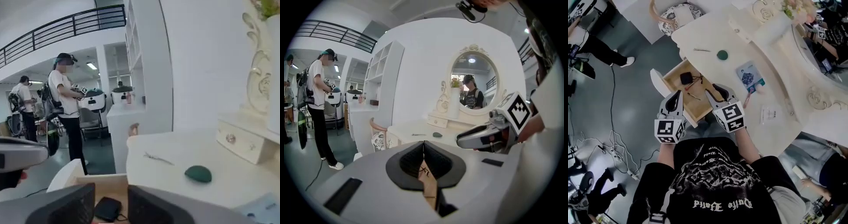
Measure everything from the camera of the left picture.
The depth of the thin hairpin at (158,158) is 299 millimeters.
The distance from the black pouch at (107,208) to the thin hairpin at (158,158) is 201 millimeters.
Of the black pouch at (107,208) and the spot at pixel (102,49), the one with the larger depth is the spot at pixel (102,49).
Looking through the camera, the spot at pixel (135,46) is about 1211 millimeters away.
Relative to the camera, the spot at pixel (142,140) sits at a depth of 417 millimeters.
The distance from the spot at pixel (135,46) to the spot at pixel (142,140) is 1143 millimeters.
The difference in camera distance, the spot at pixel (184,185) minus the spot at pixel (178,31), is -581 millimeters.
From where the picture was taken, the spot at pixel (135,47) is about 1221 millimeters away.
